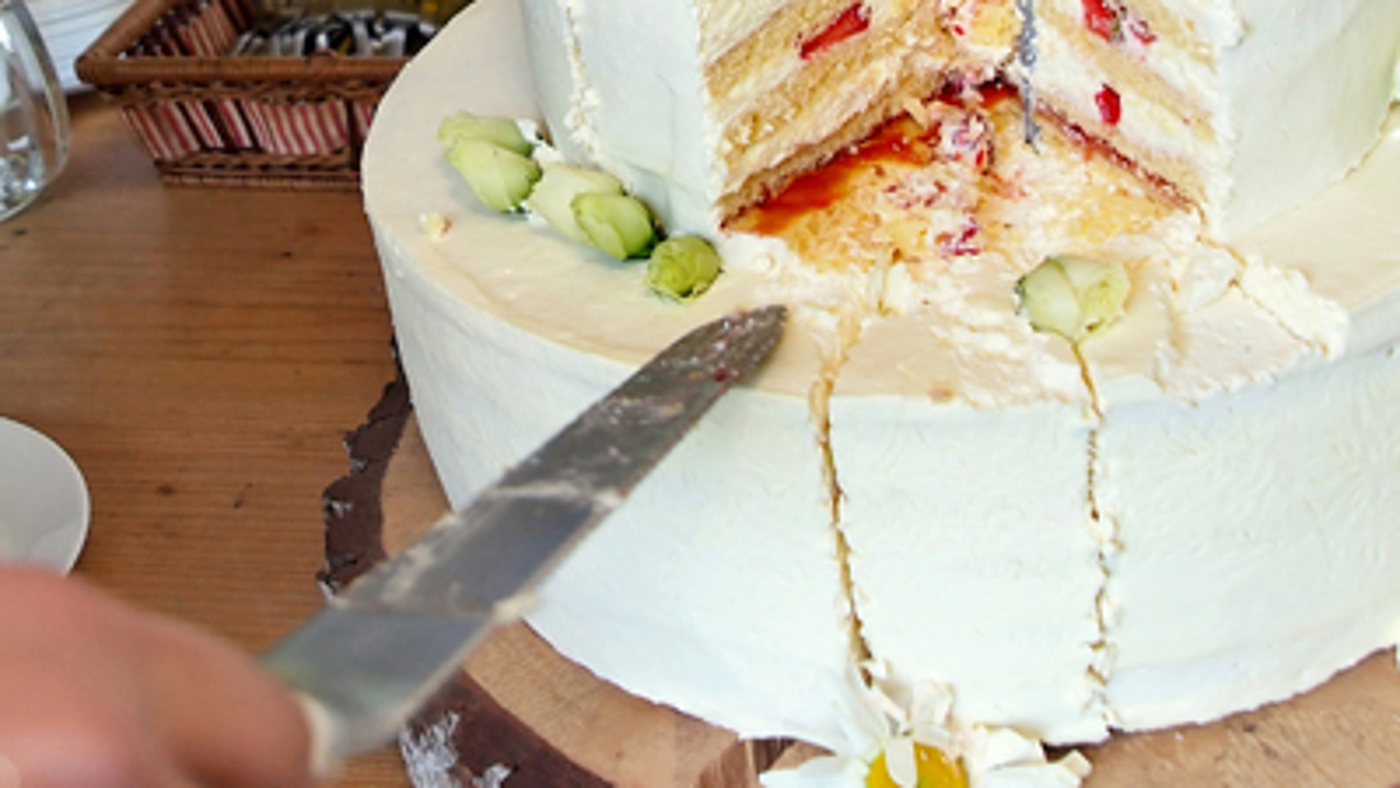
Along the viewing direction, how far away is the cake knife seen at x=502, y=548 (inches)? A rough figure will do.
17
